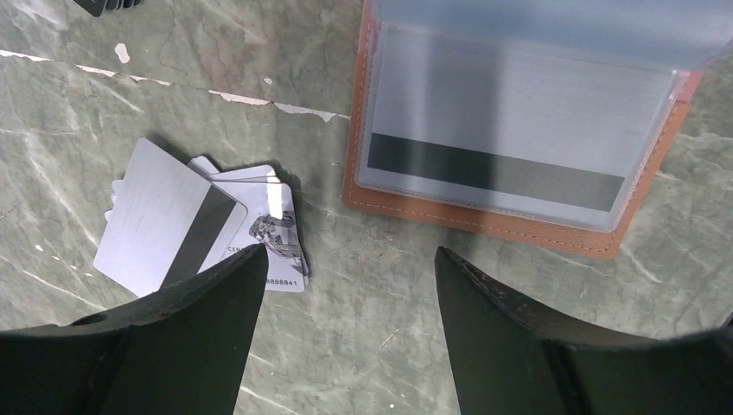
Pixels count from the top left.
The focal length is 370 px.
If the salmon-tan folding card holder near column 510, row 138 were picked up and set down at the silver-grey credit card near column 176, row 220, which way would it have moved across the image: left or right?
left
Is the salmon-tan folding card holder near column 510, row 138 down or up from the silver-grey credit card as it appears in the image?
up
